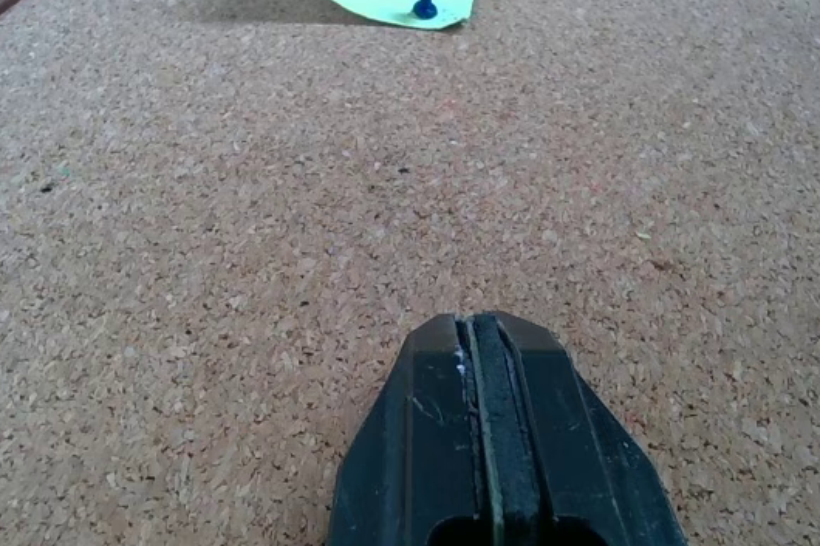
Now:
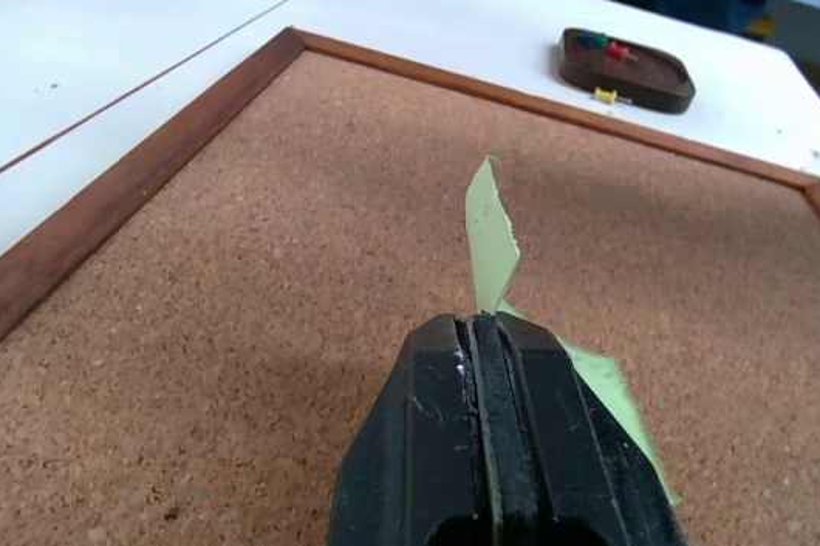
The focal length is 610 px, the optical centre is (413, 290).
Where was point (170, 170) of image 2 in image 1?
out of view
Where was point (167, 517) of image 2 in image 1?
[40, 189]
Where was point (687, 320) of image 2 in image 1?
[603, 13]
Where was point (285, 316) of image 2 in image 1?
[170, 46]
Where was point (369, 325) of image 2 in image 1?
[252, 45]
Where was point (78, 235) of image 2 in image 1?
out of view
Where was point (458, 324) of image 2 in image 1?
on the gripper
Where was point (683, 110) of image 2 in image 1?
out of view
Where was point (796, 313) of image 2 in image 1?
out of view
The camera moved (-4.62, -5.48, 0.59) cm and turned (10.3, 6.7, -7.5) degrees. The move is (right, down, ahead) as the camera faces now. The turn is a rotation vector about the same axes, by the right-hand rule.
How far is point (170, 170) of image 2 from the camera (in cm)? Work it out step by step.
Same point in image 1: out of view, so can't triangulate
Depth by eye ≈ 20.4 cm
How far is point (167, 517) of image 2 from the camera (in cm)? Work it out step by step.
Same point in image 1: (40, 189)
Lens distortion: small
With the camera's turn undone = (40, 189) rotated by (-10.3, -6.7, 7.5) degrees = (-46, 240)
Parallax in y = 240 − 517 = -277 px
Pixels from centre = 240 − 290 = -50 px
Depth = (focal length × move down − pixels from centre × move ahead) ÷ parallax = (610 × (-5.48) − (-50) × 0.59) ÷ (-277) = (-3342.8 − (-29.5)) ÷ (-277) = -3313.3 ÷ (-277) = 12.0 cm
